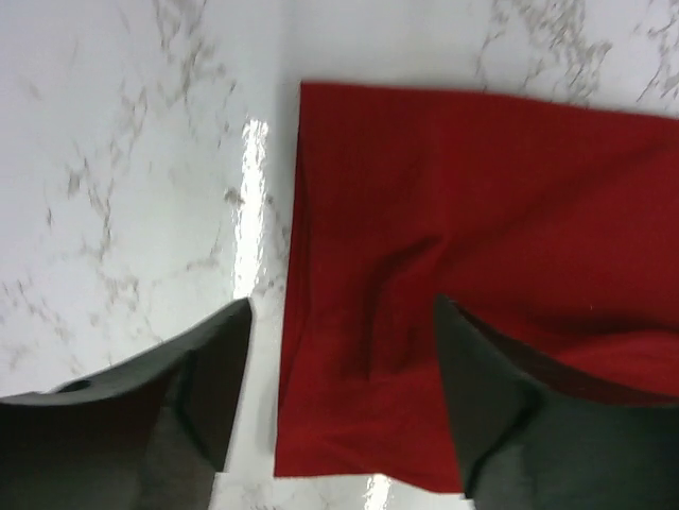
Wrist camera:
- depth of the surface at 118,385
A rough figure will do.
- Around 7 centimetres
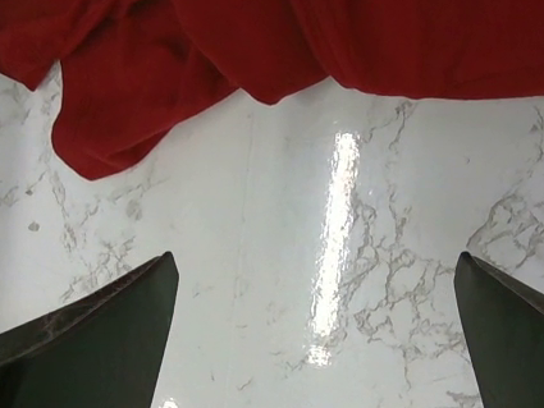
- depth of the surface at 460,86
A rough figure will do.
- Around 21 centimetres
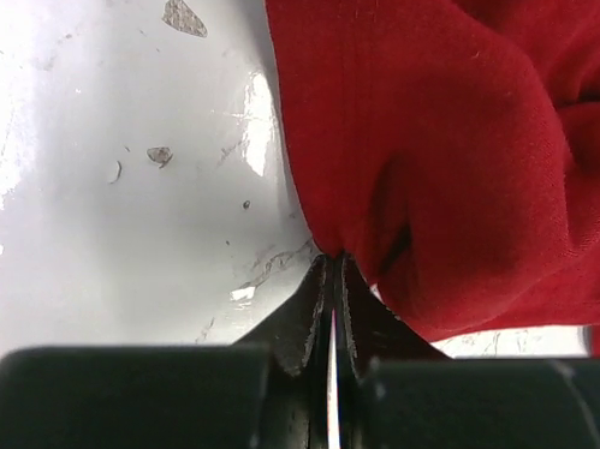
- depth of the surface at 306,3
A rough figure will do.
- Around 11 centimetres
